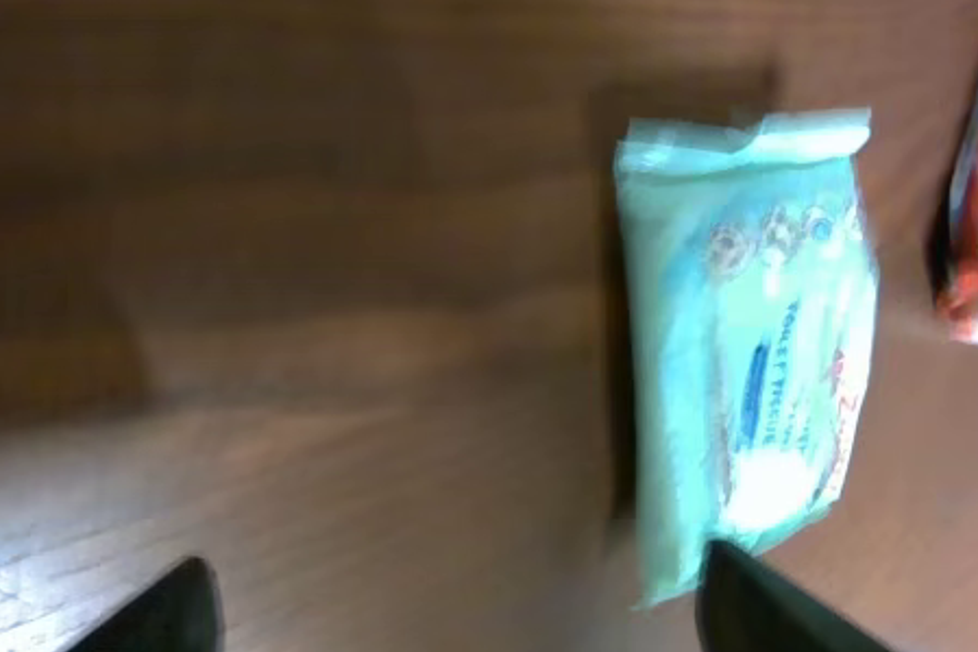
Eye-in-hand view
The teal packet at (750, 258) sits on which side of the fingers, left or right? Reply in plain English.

Hmm, right.

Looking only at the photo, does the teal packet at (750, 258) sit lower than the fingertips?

No.

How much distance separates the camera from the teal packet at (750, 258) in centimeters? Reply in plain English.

It's roughly 19 centimeters from the lens.

